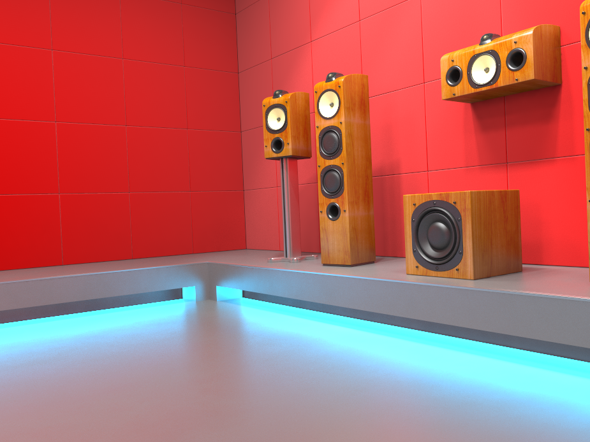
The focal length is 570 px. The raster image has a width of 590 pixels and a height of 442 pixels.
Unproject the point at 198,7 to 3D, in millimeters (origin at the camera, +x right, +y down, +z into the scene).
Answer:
(-782, -1733, 4582)

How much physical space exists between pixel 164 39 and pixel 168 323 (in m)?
2.46

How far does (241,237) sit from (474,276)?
2.79 metres

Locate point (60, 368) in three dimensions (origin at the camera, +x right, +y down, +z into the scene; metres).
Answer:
(-0.89, 0.56, 2.15)

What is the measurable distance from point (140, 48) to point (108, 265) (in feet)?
5.54

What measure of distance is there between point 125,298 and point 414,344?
2.04 metres

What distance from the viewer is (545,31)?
2.49 m

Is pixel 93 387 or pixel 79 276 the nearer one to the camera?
pixel 93 387

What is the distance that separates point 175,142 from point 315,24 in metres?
1.41

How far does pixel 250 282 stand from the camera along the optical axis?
329 cm

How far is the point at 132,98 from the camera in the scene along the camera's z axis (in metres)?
4.24

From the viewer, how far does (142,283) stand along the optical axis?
3449 mm

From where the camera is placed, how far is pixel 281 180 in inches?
137

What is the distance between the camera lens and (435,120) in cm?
315

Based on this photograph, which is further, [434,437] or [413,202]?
[413,202]

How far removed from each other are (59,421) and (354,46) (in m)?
2.86

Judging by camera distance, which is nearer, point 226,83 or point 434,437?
point 434,437

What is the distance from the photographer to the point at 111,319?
124 inches

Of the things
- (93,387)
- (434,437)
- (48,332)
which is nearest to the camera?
(434,437)

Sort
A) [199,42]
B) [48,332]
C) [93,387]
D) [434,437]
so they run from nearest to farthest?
[434,437] < [93,387] < [48,332] < [199,42]

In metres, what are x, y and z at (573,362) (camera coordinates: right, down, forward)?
(0.95, 0.48, 1.94)

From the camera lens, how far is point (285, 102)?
11.1ft

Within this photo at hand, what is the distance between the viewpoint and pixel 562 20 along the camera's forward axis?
255 cm
